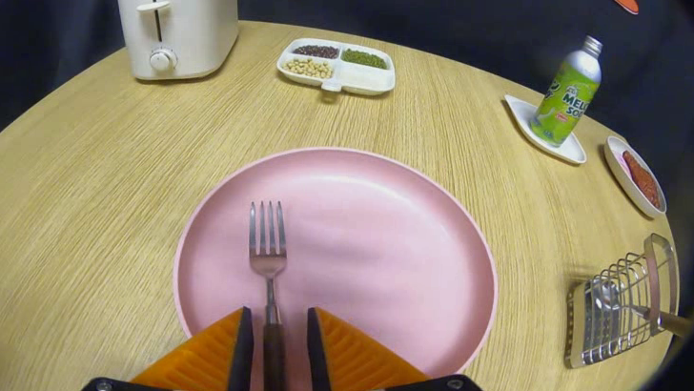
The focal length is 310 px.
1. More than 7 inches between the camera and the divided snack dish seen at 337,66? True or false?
True.
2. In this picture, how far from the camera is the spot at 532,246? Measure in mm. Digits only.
250
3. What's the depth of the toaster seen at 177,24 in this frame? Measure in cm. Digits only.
25.2
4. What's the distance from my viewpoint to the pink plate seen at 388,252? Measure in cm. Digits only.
21.2
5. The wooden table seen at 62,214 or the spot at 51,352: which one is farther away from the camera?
wooden table seen at 62,214
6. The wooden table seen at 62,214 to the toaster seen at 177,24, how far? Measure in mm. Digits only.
253
